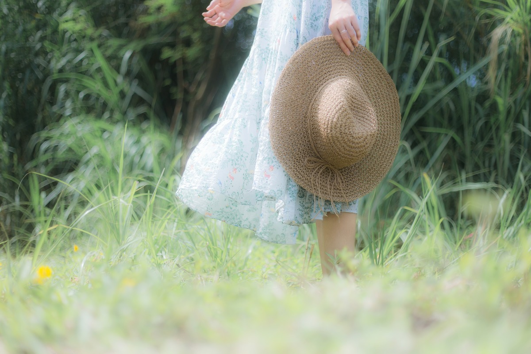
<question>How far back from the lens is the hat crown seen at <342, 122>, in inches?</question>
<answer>That's 63.3 in.</answer>
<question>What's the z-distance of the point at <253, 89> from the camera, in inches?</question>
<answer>About 71.8 in from the camera.</answer>
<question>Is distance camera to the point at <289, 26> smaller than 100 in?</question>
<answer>yes</answer>
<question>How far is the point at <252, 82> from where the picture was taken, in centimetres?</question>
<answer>Maybe 182.8 cm.</answer>
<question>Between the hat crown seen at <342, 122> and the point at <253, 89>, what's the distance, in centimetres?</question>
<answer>Roughly 31.4 cm.</answer>
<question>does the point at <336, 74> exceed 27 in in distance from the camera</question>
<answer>yes</answer>
